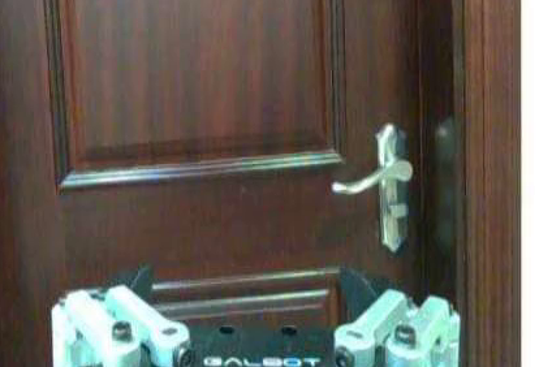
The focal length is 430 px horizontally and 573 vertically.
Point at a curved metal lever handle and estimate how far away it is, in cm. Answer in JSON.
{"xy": [399, 171], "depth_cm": 59.7}
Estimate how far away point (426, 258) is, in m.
0.62
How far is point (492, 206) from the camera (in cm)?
53.0
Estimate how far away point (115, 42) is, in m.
0.63
